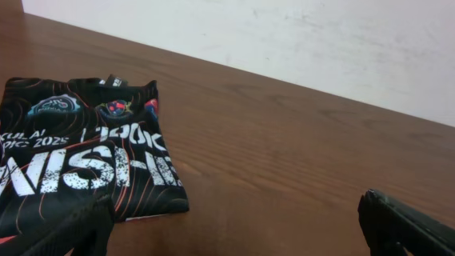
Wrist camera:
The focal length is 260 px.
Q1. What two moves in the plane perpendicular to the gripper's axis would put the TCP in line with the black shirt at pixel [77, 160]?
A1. 15.3 cm left, 7.7 cm down

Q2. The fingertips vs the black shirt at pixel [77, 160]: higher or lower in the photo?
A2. lower

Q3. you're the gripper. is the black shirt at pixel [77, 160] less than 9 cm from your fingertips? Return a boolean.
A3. false

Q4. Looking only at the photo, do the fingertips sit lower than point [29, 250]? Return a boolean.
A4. false

